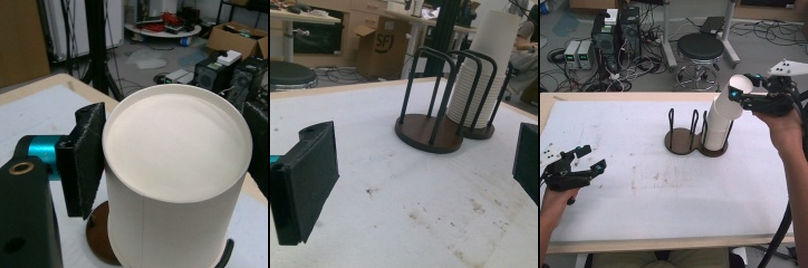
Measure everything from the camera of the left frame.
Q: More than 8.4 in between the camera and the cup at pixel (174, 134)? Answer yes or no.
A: no
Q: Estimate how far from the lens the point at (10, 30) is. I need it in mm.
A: roughly 1753 mm
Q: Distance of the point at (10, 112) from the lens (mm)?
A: roughly 612 mm
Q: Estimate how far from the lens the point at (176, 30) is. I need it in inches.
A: roughly 111.6 in
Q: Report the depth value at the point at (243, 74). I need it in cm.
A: roughly 160.7 cm
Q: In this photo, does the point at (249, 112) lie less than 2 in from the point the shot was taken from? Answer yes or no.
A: no
